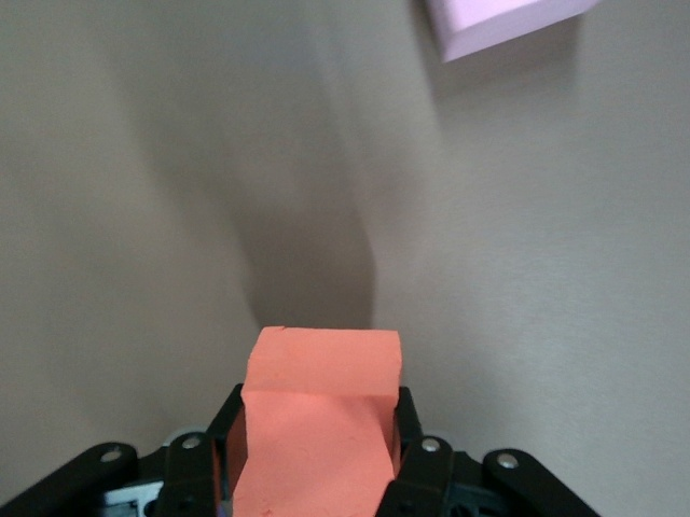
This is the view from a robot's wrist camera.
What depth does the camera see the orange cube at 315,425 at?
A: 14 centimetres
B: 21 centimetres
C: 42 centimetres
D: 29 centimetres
A
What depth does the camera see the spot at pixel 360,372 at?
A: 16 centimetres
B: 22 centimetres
A
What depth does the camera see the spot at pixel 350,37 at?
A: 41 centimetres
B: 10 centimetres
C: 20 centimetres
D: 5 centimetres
C
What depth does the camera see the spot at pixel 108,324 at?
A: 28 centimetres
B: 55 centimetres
A
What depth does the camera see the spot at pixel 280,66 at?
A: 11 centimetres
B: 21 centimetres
B
